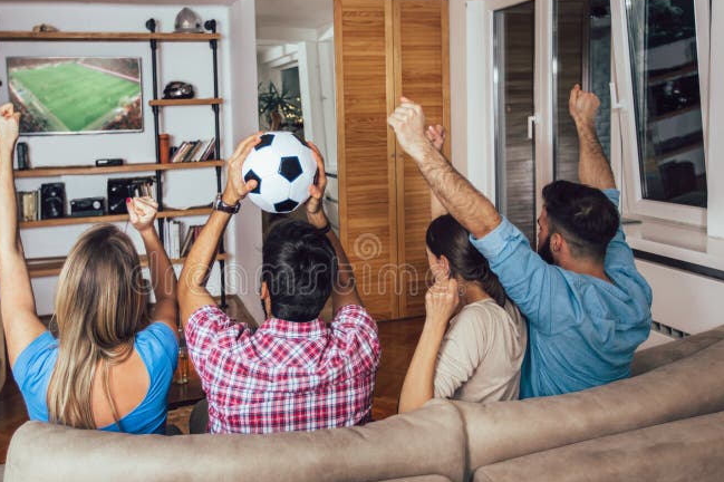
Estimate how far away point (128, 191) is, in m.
5.473
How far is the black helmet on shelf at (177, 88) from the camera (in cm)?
547.3
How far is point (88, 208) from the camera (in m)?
5.395
